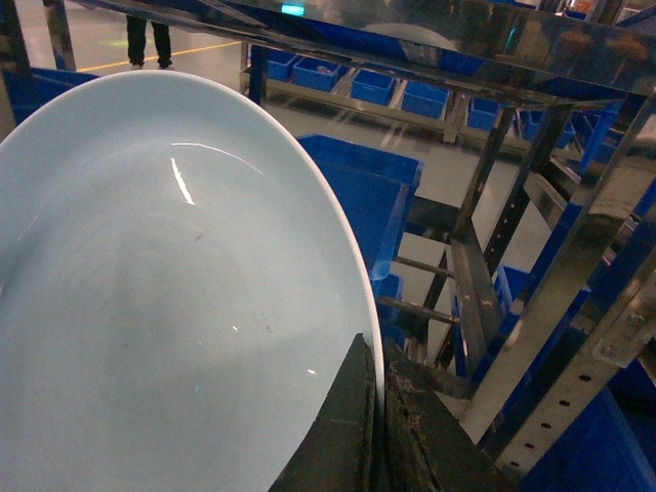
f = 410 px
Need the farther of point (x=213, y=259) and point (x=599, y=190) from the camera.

point (x=599, y=190)

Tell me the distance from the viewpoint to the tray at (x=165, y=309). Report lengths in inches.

~5.2 inches

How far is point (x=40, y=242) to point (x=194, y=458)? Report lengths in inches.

~3.6 inches

